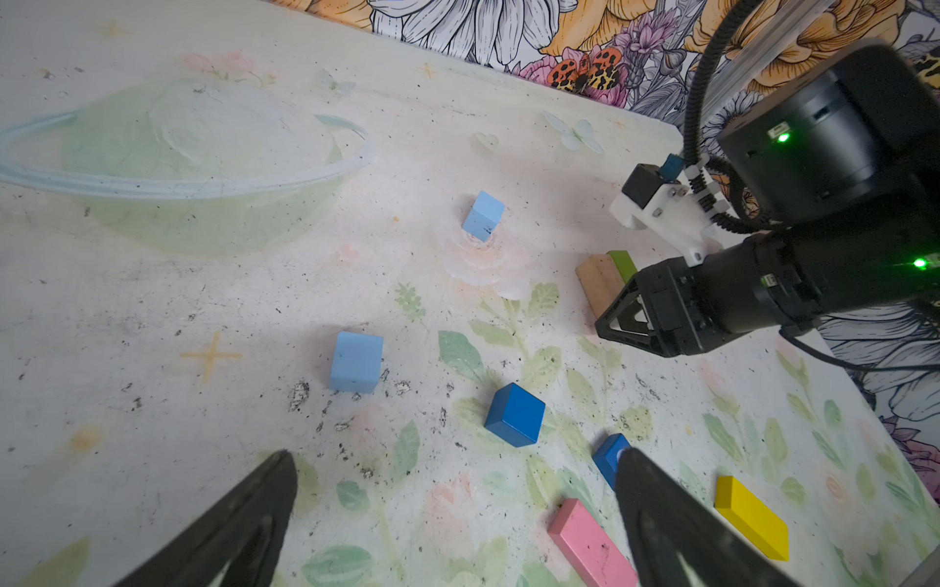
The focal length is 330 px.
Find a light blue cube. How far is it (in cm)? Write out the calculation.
Location: (357, 357)
Edges: (333, 359), (380, 366)
Size in the image = √((380 - 333)² + (366 - 359)²) = 48 px
Physical size ≈ 3.0 cm
Depth = focal length × physical size / size in the image = 330 × 3.0 / 48 = 20.6 cm
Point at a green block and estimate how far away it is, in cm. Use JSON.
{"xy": [622, 258], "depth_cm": 37.2}
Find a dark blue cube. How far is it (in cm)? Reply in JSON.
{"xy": [612, 443], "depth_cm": 27.4}
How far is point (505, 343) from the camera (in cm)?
29.8
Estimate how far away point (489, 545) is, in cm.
22.0
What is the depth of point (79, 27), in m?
0.297
